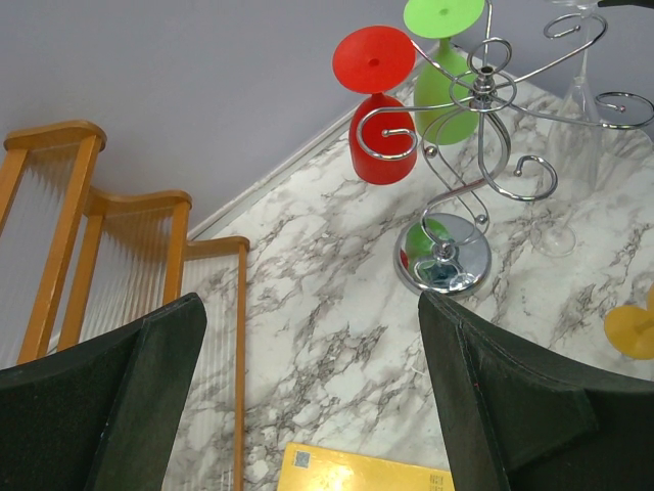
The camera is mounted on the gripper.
### Could you estimate how much farther the spot at (313, 212) is from the camera than the spot at (233, 436)? No need to be exact. Tell me briefly.
Estimated 16 cm.

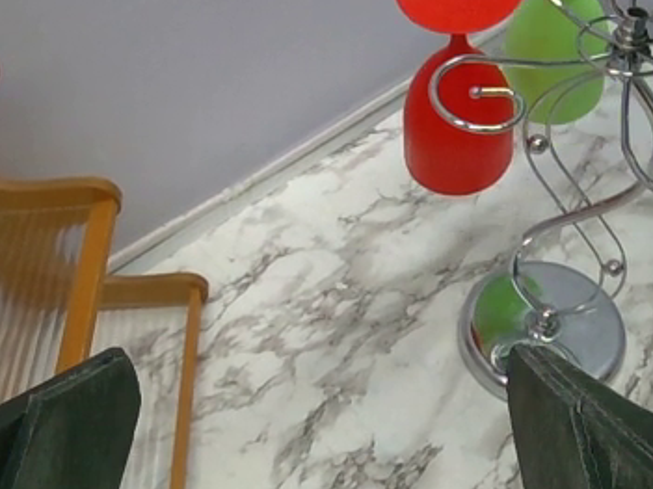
### Could you estimate how much farther the spot at (144, 436) is from the camera than the spot at (13, 467)? No need to be exact. Tell me briefly.
Estimated 53 cm.

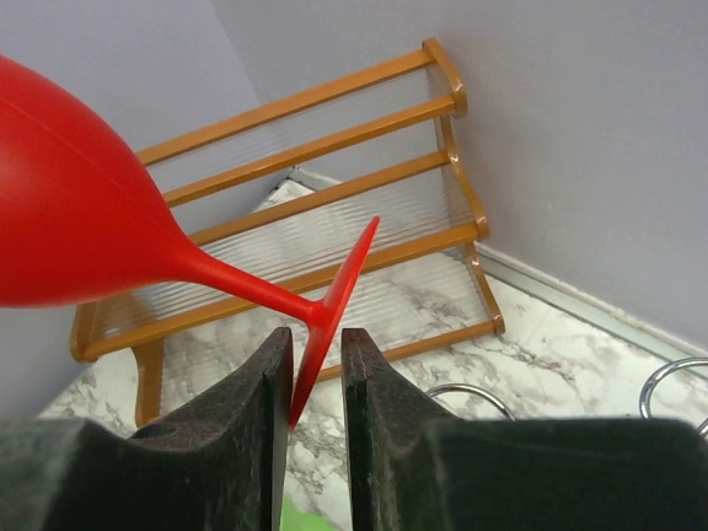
### Could you estimate how much farther the spot at (418, 151) is from the camera than the spot at (46, 230)? No need to be exact. Tell me briefly.
Estimated 51 cm.

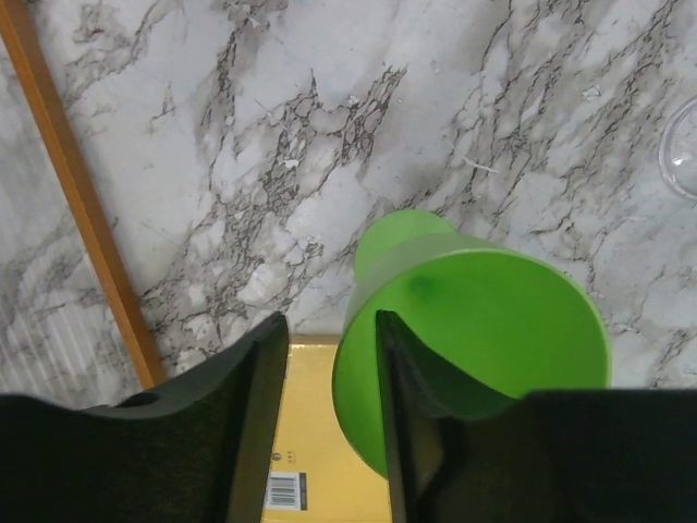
### Could you estimate how much farther the spot at (295, 106) is from the camera than the spot at (539, 378)? No need to be exact. Tell me briefly.
Estimated 12 cm.

